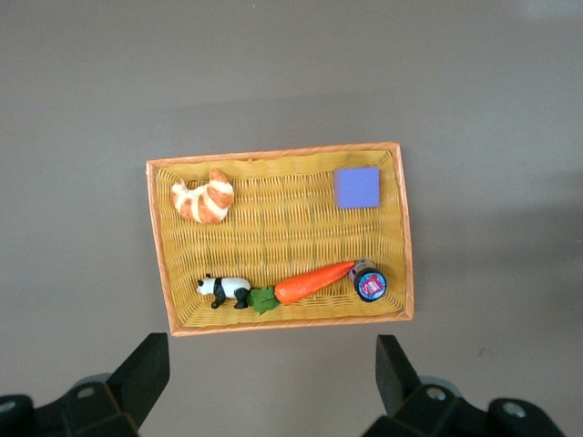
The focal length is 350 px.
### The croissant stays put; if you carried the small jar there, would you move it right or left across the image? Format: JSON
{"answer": "left"}

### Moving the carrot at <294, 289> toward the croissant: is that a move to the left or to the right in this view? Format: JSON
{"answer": "left"}

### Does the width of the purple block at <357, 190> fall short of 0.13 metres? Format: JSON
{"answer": true}

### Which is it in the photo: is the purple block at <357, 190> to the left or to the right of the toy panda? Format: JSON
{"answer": "right"}

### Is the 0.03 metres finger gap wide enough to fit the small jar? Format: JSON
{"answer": false}

